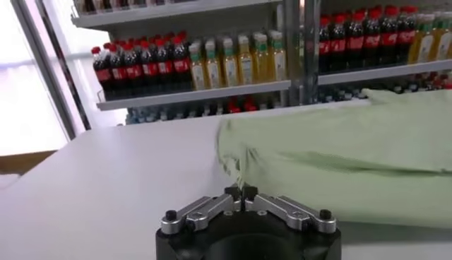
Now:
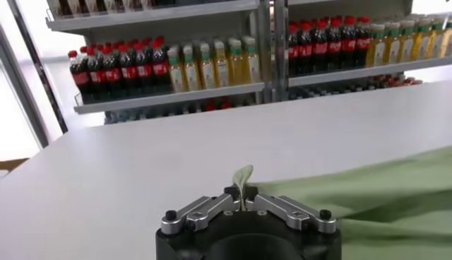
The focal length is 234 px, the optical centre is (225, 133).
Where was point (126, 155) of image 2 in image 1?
[138, 162]
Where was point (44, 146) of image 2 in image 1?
[71, 138]
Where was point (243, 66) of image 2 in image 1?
[268, 63]
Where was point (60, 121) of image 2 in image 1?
[83, 118]
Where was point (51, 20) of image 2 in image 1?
[76, 16]
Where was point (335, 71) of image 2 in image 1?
[371, 68]
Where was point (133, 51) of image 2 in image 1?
[154, 47]
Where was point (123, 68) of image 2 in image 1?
[144, 65]
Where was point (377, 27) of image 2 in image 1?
[425, 17]
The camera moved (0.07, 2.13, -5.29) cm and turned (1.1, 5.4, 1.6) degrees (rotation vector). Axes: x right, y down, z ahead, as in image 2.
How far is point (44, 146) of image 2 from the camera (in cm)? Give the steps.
Same point in image 1: (71, 138)
Lens distortion: small
Without the rotation = (71, 138) rotated by (-1.1, -5.4, -1.6) degrees = (37, 148)
Disparity in x = 37 - 44 = -7 px, too small to triangulate
Depth by eye ≈ 180.5 cm
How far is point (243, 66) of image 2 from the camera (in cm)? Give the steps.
Same point in image 1: (268, 63)
Lens distortion: small
Without the rotation = (268, 63) rotated by (-1.1, -5.4, -1.6) degrees = (243, 68)
Disparity in y = 68 - 66 = 2 px, too small to triangulate
Depth by eye ≈ 109.6 cm
